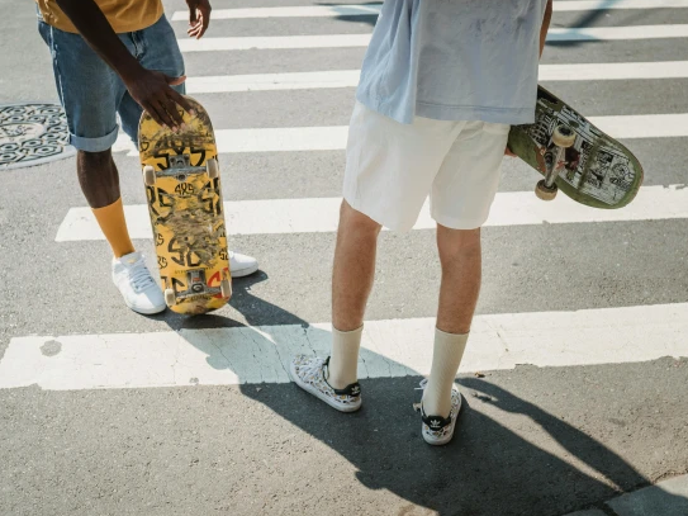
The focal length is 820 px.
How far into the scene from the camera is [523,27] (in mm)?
2340

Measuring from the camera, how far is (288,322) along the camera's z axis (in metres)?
3.76

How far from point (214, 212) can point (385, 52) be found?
4.83 feet

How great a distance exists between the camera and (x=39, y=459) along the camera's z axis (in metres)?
2.95

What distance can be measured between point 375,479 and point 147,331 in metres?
1.37

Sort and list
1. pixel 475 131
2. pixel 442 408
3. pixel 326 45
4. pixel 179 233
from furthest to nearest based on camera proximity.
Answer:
pixel 326 45 → pixel 179 233 → pixel 442 408 → pixel 475 131

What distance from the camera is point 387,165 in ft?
8.39

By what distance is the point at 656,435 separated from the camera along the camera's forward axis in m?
3.08

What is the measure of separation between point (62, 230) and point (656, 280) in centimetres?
316

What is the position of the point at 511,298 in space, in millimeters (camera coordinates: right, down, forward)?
(802, 195, 3922)

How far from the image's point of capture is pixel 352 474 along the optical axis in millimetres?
2901

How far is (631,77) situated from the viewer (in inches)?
270

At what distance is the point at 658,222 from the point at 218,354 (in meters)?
2.62

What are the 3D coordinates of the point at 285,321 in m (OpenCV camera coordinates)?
(-0.27, 0.29, 3.77)

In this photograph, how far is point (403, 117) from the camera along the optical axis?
7.81 ft

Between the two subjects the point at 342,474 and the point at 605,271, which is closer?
the point at 342,474

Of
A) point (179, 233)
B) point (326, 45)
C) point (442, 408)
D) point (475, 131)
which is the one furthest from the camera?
point (326, 45)

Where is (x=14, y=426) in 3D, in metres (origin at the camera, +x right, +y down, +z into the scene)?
(-1.26, 0.64, 3.10)

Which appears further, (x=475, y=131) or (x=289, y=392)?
(x=289, y=392)

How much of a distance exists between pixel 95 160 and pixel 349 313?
1530 mm

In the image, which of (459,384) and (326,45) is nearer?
(459,384)

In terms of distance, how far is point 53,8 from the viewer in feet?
10.8

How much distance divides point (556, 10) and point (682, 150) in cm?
395
